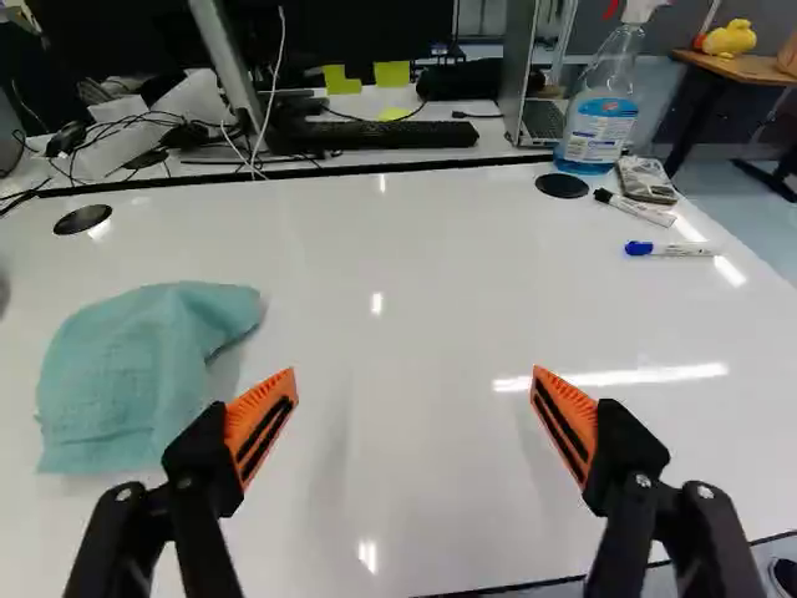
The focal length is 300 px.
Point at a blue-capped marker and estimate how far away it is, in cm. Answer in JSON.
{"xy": [635, 248], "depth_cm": 38.1}
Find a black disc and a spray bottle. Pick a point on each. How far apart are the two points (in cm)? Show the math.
Black disc: pixel (561, 186), depth ≈ 51.3 cm
Spray bottle: pixel (602, 111), depth ≈ 46.8 cm
Gap in the image plane ≈ 11.2 cm
Depth gap = 51.3 - 46.8 = 4.5 cm
Straight-line distance = sqrt(gap in the image plane^2 + depth gap^2) = sqrt(11.2^2 + 4.5^2) = 12.1 cm
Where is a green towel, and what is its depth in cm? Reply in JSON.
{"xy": [122, 383], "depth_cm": 23.2}
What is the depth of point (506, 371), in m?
0.277
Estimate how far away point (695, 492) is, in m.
0.099
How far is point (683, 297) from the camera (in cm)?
33.6
